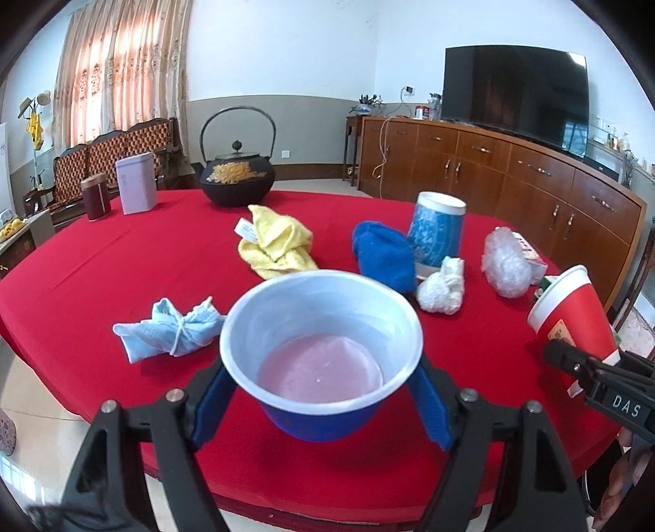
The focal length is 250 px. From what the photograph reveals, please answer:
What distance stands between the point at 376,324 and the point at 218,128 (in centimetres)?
266.5

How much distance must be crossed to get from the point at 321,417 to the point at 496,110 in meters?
1.860

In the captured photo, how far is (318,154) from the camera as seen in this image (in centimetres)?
252.3

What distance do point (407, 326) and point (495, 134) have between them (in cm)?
143.0

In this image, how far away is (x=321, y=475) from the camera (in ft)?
0.331

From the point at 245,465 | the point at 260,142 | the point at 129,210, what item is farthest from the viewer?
the point at 260,142

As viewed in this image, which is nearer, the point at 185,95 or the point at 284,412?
the point at 284,412

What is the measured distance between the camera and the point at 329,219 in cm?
39.3

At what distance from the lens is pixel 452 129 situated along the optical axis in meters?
1.164

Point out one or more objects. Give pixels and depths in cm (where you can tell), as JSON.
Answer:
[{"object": "blue plastic cup", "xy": [321, 356], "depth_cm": 13.1}, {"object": "brown tin", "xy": [95, 196]}, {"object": "black kettle", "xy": [237, 175], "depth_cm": 38.3}, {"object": "red table", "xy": [122, 254], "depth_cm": 27.6}, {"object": "blue cloth", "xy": [385, 254], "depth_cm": 22.2}, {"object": "white tin", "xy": [136, 188], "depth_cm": 39.6}]

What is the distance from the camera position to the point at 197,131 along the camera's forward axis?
1964 mm

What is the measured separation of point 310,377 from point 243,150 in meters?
2.657

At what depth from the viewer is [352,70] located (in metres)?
2.059

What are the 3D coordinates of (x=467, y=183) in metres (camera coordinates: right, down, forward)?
(0.851, -0.559, 1.192)

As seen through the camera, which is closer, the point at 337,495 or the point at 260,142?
the point at 337,495

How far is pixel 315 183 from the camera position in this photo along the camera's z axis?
2.464 metres

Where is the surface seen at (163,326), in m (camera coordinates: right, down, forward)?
(-0.103, 0.031, 0.140)

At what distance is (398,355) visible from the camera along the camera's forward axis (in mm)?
106
